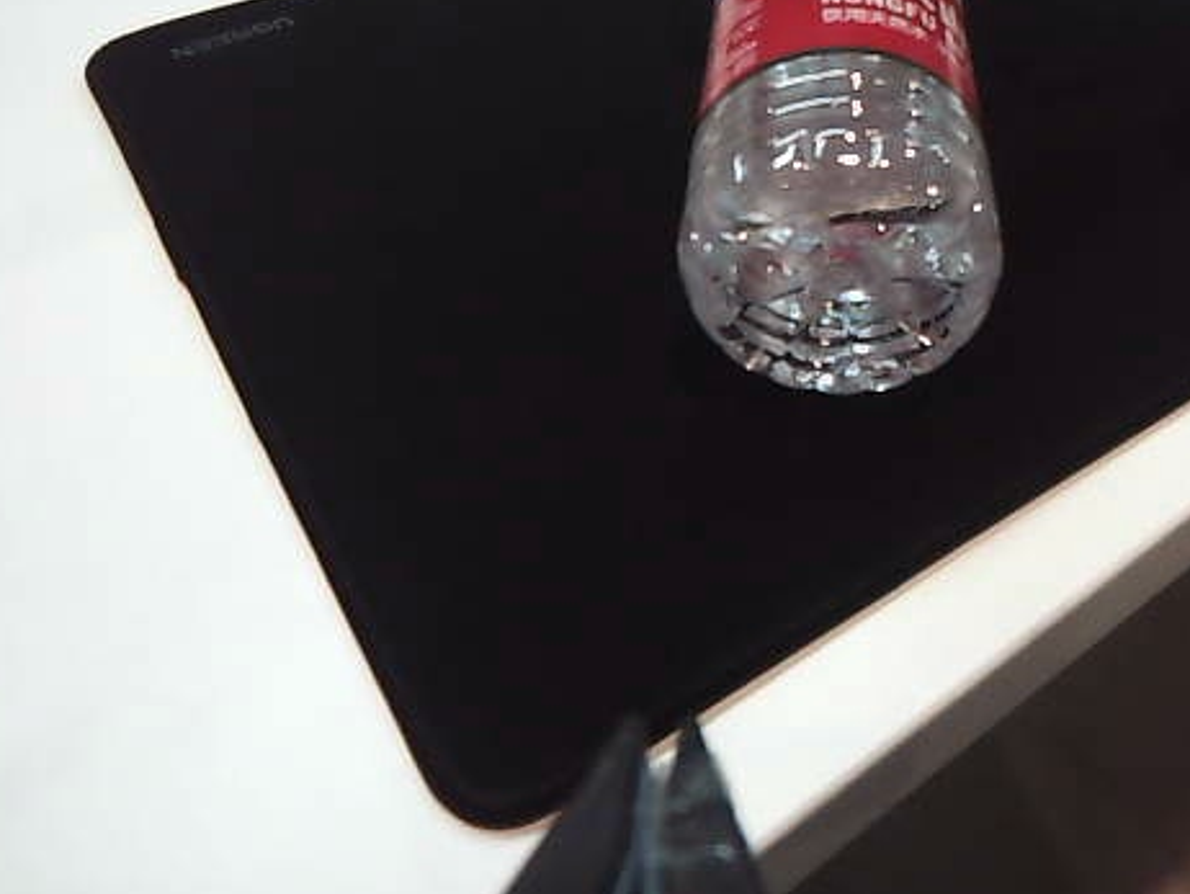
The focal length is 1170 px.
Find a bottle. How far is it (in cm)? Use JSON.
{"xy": [840, 222], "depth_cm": 21.8}
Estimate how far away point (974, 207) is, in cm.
22.2
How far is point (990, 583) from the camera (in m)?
0.217
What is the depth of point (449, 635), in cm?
20.8
